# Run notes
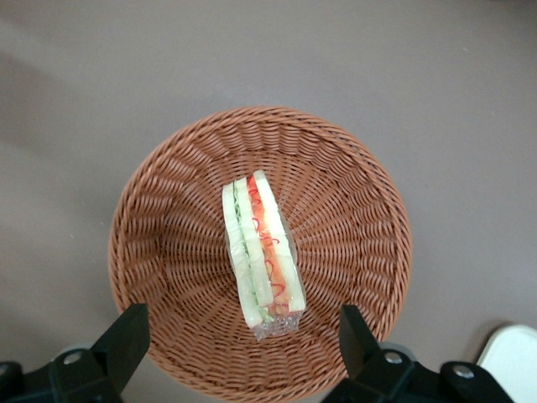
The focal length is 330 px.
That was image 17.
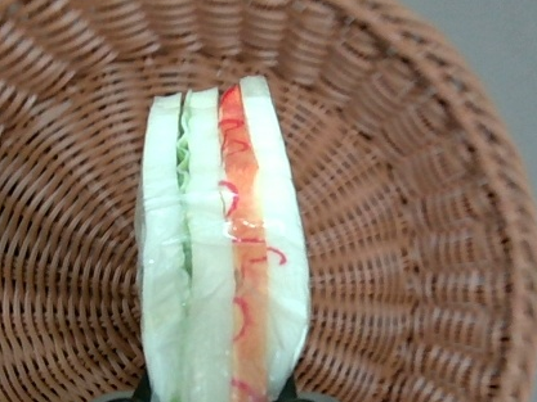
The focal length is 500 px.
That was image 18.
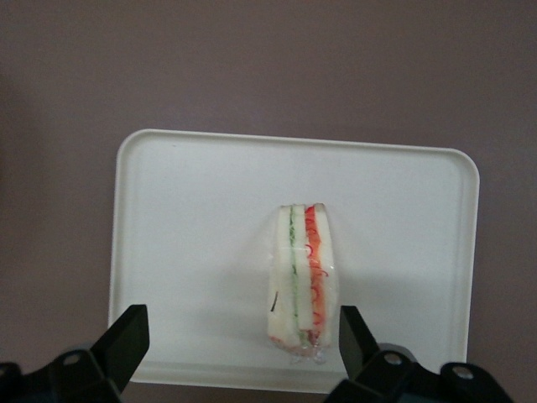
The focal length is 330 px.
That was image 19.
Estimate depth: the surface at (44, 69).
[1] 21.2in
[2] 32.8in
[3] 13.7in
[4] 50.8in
[3] 13.7in
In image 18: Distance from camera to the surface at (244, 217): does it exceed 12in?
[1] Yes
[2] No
[2] No
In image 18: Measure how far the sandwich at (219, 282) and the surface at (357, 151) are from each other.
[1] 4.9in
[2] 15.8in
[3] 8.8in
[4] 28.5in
[1] 4.9in
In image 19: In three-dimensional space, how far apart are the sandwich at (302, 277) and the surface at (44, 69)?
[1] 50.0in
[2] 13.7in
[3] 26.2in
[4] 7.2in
[2] 13.7in
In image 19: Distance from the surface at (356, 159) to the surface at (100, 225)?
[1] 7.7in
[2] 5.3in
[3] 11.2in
[3] 11.2in
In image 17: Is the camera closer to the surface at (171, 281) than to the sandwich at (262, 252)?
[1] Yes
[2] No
[2] No
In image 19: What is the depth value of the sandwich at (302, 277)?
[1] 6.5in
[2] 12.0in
[2] 12.0in
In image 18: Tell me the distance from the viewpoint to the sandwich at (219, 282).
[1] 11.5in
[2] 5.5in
[2] 5.5in
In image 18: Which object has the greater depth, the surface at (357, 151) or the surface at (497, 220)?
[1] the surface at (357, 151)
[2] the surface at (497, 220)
[1] the surface at (357, 151)
